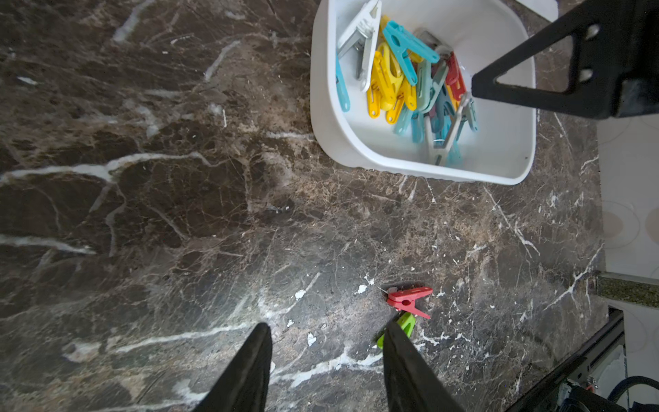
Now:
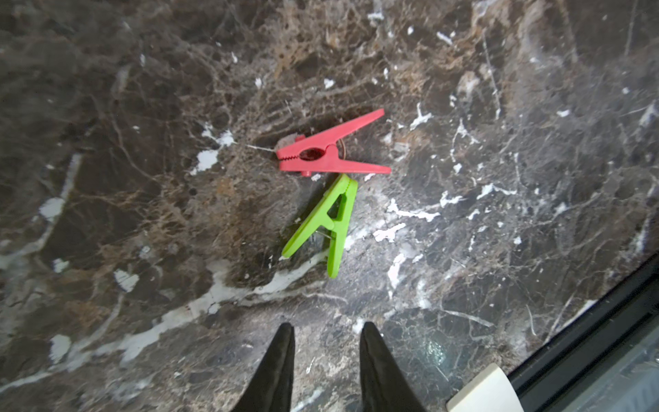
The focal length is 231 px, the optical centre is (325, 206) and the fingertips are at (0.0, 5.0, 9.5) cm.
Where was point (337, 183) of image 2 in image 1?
[408, 317]
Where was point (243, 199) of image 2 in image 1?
[368, 311]
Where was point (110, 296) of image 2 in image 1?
[301, 346]
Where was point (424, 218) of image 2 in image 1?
[432, 343]
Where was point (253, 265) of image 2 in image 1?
[361, 347]
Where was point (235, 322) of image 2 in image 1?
[344, 378]
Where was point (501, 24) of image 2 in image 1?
[475, 262]
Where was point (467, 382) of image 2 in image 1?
out of view
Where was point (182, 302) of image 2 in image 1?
[327, 359]
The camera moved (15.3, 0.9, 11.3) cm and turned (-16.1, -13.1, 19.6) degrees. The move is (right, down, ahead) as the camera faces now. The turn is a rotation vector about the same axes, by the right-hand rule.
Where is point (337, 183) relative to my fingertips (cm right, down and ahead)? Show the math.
In image 1: (408, 317)
Lens distortion: small
Corrected for the turn = (408, 317) rotated by (16.1, 13.1, -19.6) degrees = (489, 211)
Shift in x = 489 − 337 = 152 px
Pixels from centre = 489 − 325 = 164 px
Depth = (focal length × move right − pixels from centre × move ahead) ÷ shift = (231 × 15.3 − 164 × 11.3) ÷ 152 = (3534.3 − 1853.2) ÷ 152 = 1681.1 ÷ 152 = 11.1 cm
Right of the camera = (x − centre x) × depth ÷ focal length = (337 − 325) × 11.1 ÷ 231 = 0.6 cm
Down from the camera = (y − centre y) × depth ÷ focal length = (183 − 206) × 11.1 ÷ 231 = -1.1 cm
From the fingertips = (right, down, depth) − fingertips = (0.6, -1.1, 11.1) − (0.0, 5.0, 9.5) = (0.6, -6.1, 1.6) cm
Between the fingers? no
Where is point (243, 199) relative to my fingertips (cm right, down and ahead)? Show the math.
In image 1: (368, 311)
Lens distortion: small
Corrected for the turn = (368, 311) rotated by (16.1, 13.1, -19.6) degrees = (443, 217)
Shift in x = 443 − 243 = 200 px
Pixels from centre = 443 − 325 = 118 px
Depth = (focal length × move right − pixels from centre × move ahead) ÷ shift = (231 × 15.3 − 118 × 11.3) ÷ 200 = (3534.3 − 1333.4) ÷ 200 = 2200.9 ÷ 200 = 11.0 cm
Right of the camera = (x − centre x) × depth ÷ focal length = (243 − 325) × 11.0 ÷ 231 = -3.9 cm
Down from the camera = (y − centre y) × depth ÷ focal length = (199 − 206) × 11.0 ÷ 231 = -0.3 cm
From the fingertips = (right, down, depth) − fingertips = (-3.9, -0.3, 11.0) − (0.0, 5.0, 9.5) = (-3.9, -5.3, 1.5) cm
Between the fingers? no
